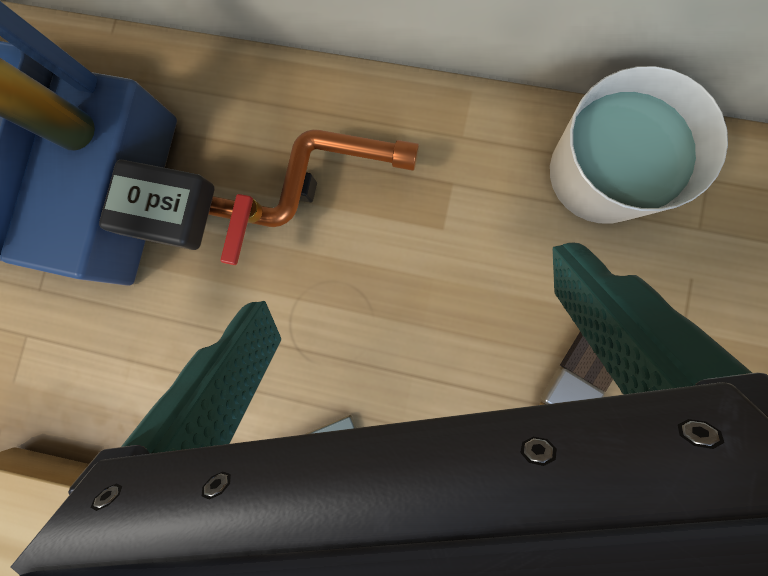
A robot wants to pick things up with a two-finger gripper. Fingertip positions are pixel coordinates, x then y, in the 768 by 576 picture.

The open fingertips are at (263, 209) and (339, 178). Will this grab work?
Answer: No

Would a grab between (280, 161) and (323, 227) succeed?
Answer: Yes

